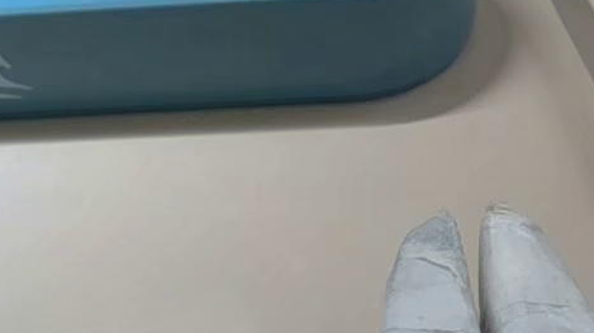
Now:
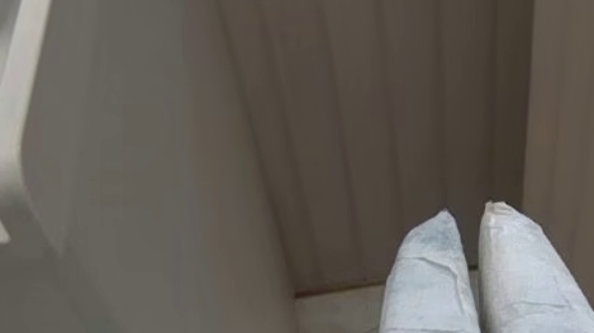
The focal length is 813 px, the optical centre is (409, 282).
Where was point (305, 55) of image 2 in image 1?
hidden
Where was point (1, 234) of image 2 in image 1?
out of view
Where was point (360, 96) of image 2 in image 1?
hidden
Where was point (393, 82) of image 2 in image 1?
hidden
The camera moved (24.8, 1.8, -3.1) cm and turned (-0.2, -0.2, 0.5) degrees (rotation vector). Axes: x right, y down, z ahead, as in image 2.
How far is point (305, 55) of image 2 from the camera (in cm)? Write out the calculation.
Same point in image 1: hidden, so can't triangulate
Estimated depth ≈ 102.9 cm
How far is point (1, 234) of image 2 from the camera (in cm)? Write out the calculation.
Same point in image 1: out of view, so can't triangulate
Estimated depth ≈ 30.1 cm
